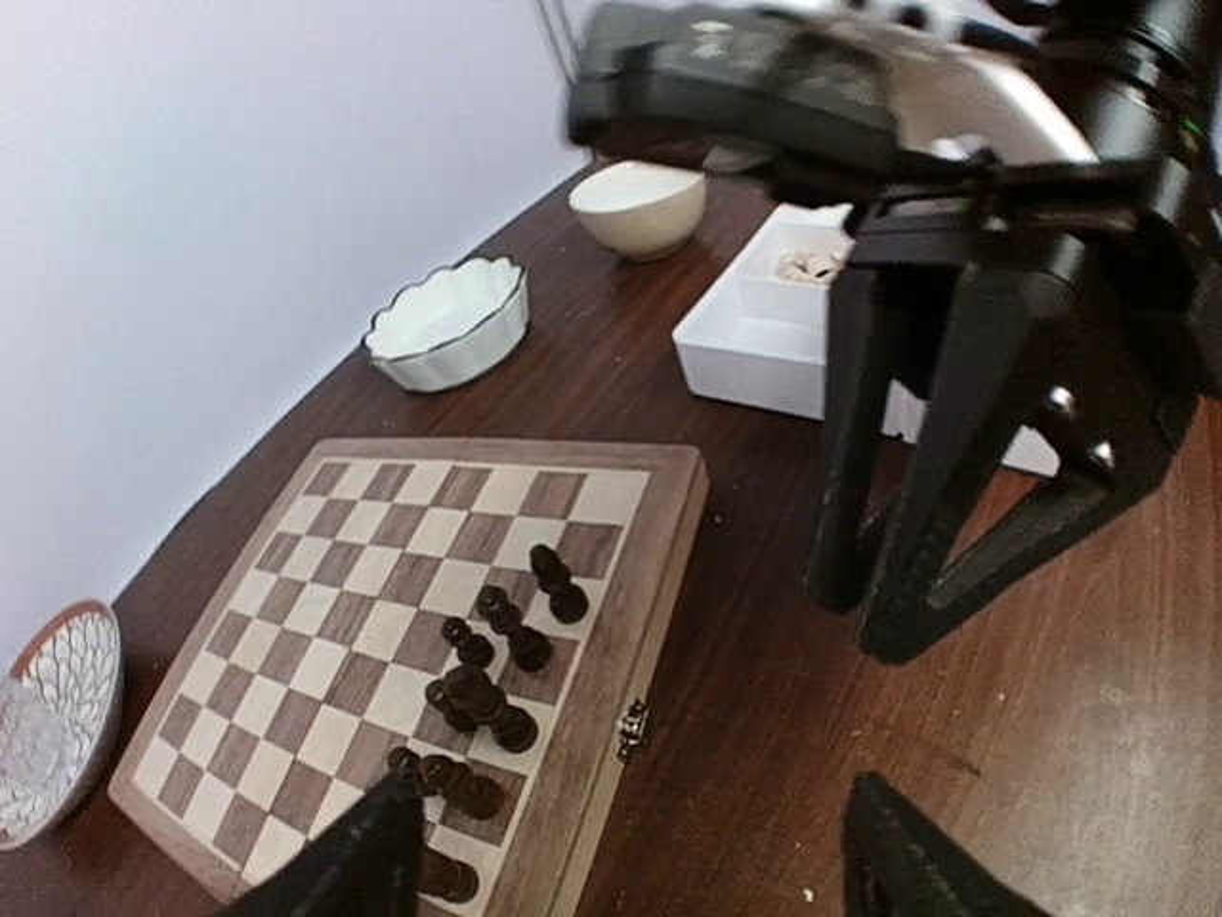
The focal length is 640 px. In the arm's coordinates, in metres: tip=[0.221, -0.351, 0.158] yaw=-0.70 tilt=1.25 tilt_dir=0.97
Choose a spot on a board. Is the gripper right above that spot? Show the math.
Board: pixel (287, 698)
Going straight down, the gripper lands at: (745, 915)
Gap right in the picture ~ -0.214 m
Gap up in the picture ~ 0.092 m
Picture right, in the arm's axes = (cos(yaw), sin(yaw)) = (cos(-0.70), sin(-0.70)) = (0.765, -0.644)
Picture up, in the arm's axes = (-sin(yaw), cos(yaw)) = (0.644, 0.765)
Move = gap right * picture right + gap up * picture up = -0.214 * (0.765, -0.644) + 0.092 * (0.644, 0.765) = (-0.104, 0.208) m
Target = tip + move = (0.221, -0.351) + (-0.104, 0.208) = (0.117, -0.143) m
Distance to move = sqrt((-0.104)**2 + 0.208**2) = 0.233 m
Lined up (within 0.02 m)? 0.233 >= 0.02, so no
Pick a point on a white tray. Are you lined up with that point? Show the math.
White tray: pixel (778, 373)
Going straight down, the gripper lands at: (745, 915)
Gap right in the picture ~ 0.048 m
Gap up in the picture ~ 0.250 m
Picture right, in the arm's axes = (cos(yaw), sin(yaw)) = (cos(-0.70), sin(-0.70)) = (0.765, -0.644)
Picture up, in the arm's axes = (-sin(yaw), cos(yaw)) = (0.644, 0.765)
Move = gap right * picture right + gap up * picture up = 0.048 * (0.765, -0.644) + 0.250 * (0.644, 0.765) = (0.198, 0.160) m
Target = tip + move = (0.221, -0.351) + (0.198, 0.160) = (0.419, -0.191) m
Distance to move = sqrt(0.198**2 + 0.160**2) = 0.255 m
Lined up (within 0.02 m)? 0.255 >= 0.02, so no
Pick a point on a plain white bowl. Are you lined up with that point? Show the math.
Plain white bowl: pixel (642, 209)
Going straight down, the gripper lands at: (745, 915)
Gap right in the picture ~ -0.015 m
Gap up in the picture ~ 0.441 m
Picture right, in the arm's axes = (cos(yaw), sin(yaw)) = (cos(-0.70), sin(-0.70)) = (0.765, -0.644)
Picture up, in the arm's axes = (-sin(yaw), cos(yaw)) = (0.644, 0.765)
Move = gap right * picture right + gap up * picture up = -0.015 * (0.765, -0.644) + 0.441 * (0.644, 0.765) = (0.273, 0.347) m
Target = tip + move = (0.221, -0.351) + (0.273, 0.347) = (0.494, -0.004) m
Distance to move = sqrt(0.273**2 + 0.347**2) = 0.442 m
Lined up (within 0.02 m)? 0.442 >= 0.02, so no
